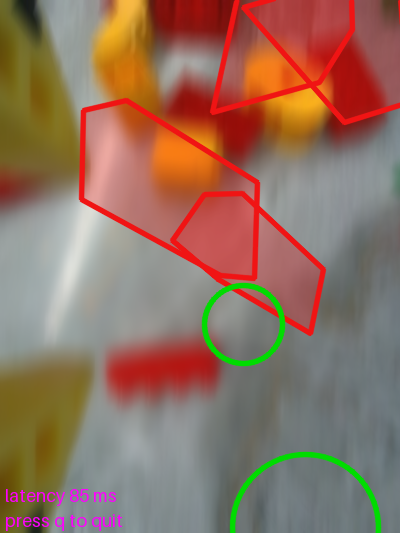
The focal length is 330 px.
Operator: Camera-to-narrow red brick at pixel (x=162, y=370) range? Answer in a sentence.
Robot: The estimated depth of the narrow red brick at pixel (x=162, y=370) from the camera is 0.179 meters.
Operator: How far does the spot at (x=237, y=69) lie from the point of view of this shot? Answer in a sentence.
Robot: The scene depth at the spot at (x=237, y=69) is 0.249 meters.
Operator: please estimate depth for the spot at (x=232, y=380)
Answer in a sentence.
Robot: The distance from the camera to the spot at (x=232, y=380) comes out to 0.205 meters.
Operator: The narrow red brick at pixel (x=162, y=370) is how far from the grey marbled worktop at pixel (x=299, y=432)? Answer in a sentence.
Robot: The narrow red brick at pixel (x=162, y=370) lies at a distance from the grey marbled worktop at pixel (x=299, y=432) of about 0.095 meters.
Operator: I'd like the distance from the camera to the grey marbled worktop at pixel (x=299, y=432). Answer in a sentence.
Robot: The camera is separated from the grey marbled worktop at pixel (x=299, y=432) by 0.197 meters.
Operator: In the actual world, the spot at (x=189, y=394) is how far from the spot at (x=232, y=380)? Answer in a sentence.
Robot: In the real scene, the spot at (x=189, y=394) and the spot at (x=232, y=380) are separated by 0.029 meters, point to point.
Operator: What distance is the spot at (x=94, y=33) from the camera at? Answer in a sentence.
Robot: From the look of it, the spot at (x=94, y=33) is 0.263 meters from the camera.
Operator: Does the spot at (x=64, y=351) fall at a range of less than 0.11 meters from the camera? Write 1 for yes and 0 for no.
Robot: 0
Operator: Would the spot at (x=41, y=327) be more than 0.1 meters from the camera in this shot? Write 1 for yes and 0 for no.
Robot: 1
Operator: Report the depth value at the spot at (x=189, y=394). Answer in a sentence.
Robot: The spot at (x=189, y=394) has a depth from the camera of 0.205 meters.
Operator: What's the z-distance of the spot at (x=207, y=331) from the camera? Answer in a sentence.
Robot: The depth of the spot at (x=207, y=331) is 0.212 meters.
